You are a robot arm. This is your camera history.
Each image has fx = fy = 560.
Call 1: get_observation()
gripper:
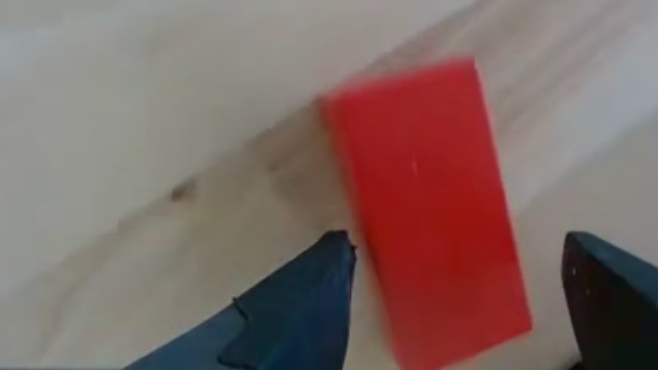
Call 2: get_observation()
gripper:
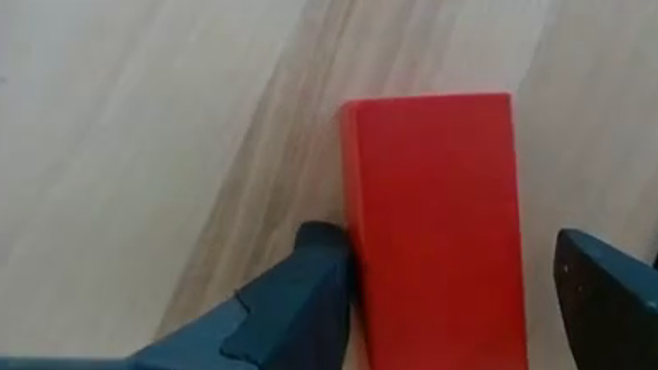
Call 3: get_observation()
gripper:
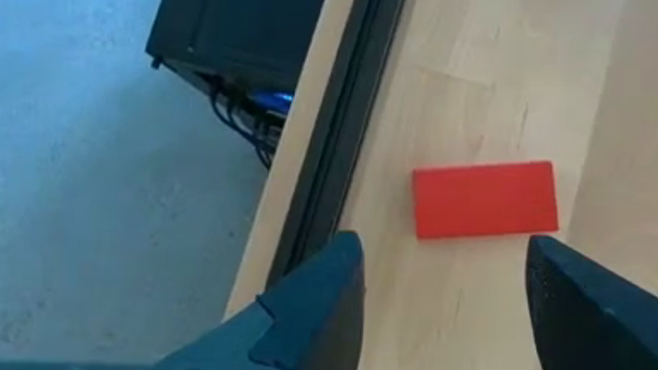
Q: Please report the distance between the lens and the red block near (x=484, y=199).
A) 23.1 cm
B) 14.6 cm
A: A
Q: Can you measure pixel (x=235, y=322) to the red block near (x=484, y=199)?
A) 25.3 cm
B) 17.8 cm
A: B
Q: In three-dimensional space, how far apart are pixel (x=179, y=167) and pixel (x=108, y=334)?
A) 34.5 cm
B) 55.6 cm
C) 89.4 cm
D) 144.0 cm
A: A
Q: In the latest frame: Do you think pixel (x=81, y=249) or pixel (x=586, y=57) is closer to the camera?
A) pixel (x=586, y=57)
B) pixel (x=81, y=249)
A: A
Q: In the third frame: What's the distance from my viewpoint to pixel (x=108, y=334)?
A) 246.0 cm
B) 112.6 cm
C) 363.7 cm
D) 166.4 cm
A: B
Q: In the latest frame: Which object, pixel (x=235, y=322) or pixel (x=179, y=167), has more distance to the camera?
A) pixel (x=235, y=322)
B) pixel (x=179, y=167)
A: B
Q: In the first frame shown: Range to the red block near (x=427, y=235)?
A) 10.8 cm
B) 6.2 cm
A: A
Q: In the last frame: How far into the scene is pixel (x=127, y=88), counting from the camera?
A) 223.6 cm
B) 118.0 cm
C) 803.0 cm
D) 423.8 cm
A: B
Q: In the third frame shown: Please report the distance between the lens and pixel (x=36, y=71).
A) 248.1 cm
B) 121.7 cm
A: B
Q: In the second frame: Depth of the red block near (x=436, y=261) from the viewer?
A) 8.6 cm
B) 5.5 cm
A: A
